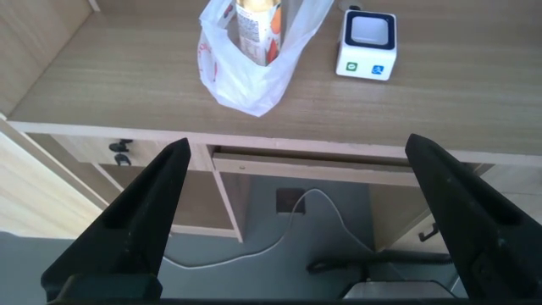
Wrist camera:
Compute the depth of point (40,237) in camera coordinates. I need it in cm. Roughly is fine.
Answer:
109
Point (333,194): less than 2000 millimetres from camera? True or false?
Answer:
True.
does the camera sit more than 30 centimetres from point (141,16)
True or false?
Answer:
True.
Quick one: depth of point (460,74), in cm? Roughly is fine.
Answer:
52
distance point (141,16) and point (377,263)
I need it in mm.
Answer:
1044
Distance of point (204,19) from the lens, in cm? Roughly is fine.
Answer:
41
